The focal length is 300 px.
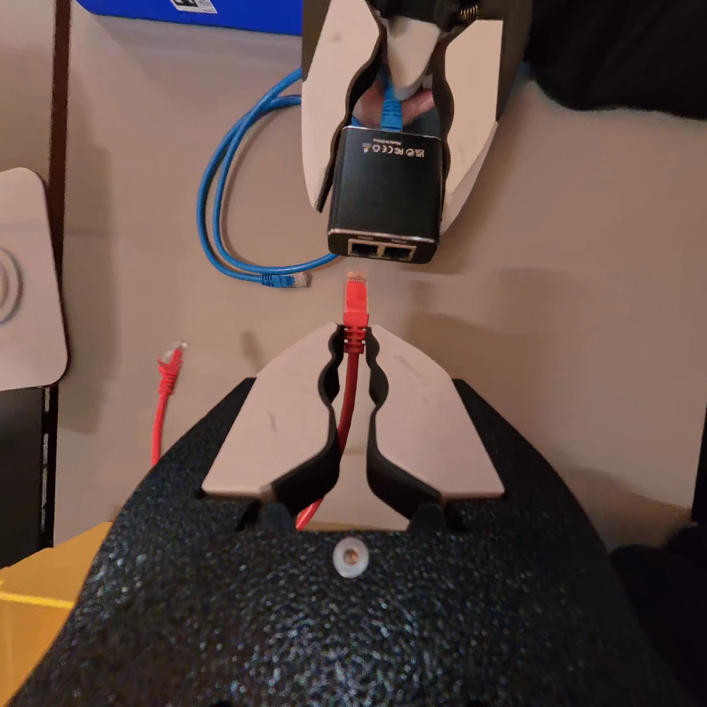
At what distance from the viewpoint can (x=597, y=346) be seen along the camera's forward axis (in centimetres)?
23.1

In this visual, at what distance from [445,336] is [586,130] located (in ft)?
0.61

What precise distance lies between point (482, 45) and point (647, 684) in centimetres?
21.4

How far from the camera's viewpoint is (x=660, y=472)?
0.742 feet

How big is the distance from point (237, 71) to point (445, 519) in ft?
1.25

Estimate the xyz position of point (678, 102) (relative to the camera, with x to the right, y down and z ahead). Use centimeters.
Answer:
(23.1, -17.8, 21.1)

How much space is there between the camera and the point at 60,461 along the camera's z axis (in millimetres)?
318

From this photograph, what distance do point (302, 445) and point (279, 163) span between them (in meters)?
0.28

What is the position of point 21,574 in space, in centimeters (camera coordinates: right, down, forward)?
(-24.9, 16.6, 22.2)

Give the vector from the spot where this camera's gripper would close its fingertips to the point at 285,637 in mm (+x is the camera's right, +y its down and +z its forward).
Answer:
(-9, 50, -102)

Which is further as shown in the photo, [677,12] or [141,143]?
[141,143]

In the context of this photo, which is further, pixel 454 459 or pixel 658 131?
pixel 658 131

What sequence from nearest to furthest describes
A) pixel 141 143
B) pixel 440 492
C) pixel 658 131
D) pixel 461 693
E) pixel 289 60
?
1. pixel 461 693
2. pixel 440 492
3. pixel 658 131
4. pixel 289 60
5. pixel 141 143

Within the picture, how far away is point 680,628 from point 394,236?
0.28m

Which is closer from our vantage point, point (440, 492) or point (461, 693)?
point (461, 693)

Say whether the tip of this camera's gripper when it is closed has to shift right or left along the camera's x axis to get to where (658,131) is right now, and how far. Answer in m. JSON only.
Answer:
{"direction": "right", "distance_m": 0.225}

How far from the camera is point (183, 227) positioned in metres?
0.28

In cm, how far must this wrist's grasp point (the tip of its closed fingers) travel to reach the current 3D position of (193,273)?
22.0

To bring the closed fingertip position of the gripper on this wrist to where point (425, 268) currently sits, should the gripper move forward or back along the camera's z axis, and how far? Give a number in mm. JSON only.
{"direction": "forward", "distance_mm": 107}

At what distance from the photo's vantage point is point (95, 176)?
29.9 cm

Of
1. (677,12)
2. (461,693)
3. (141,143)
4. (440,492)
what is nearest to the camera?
(461,693)

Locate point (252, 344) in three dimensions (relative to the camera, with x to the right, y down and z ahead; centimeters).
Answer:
(-9.5, -0.9, 27.8)

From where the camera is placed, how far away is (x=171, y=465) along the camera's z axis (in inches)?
2.65

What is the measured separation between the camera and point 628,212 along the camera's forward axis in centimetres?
22.4

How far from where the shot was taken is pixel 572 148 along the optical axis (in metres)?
0.23

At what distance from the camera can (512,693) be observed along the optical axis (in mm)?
37

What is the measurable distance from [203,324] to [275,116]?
0.20m
